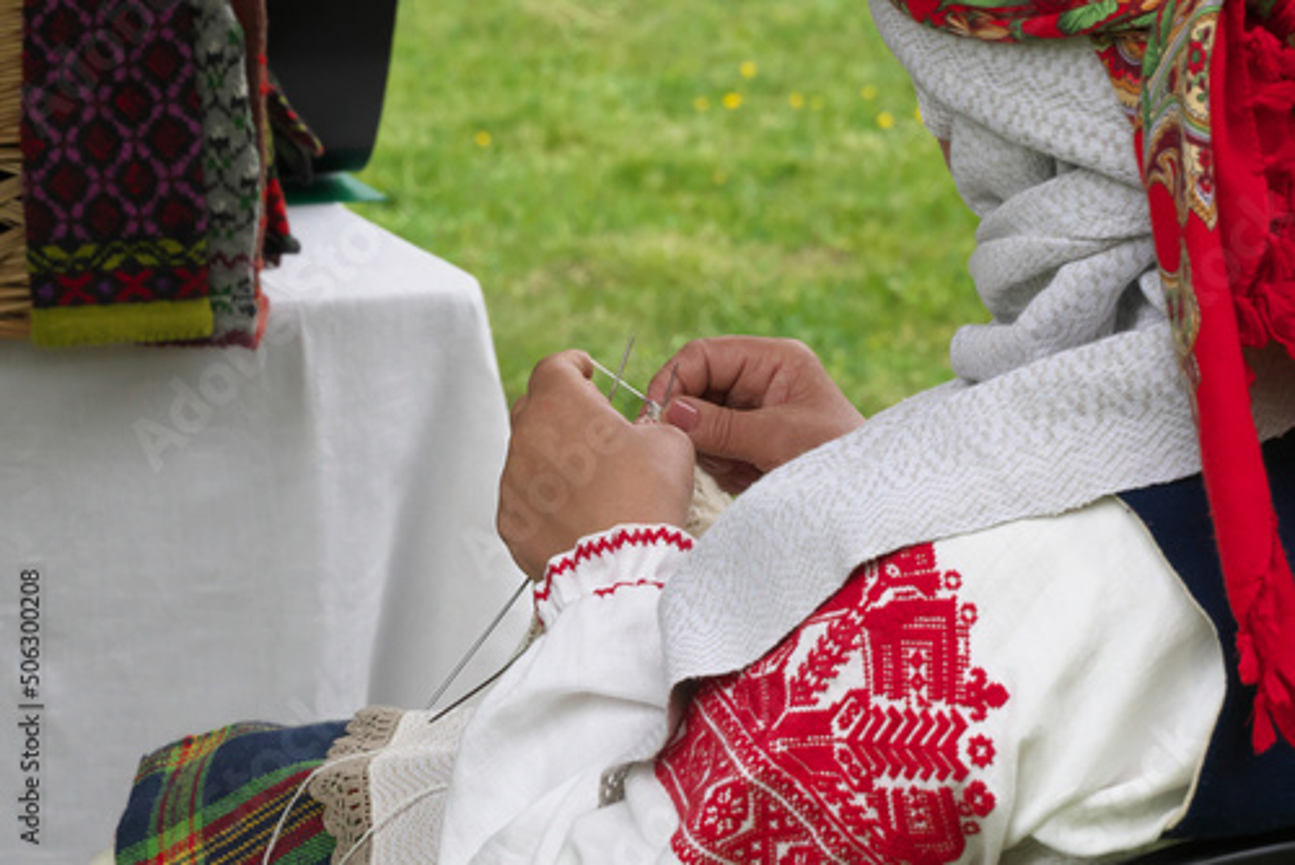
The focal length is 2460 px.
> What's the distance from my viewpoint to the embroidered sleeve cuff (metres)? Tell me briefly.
Measured from the camera, the embroidered sleeve cuff is 1.21 m away.
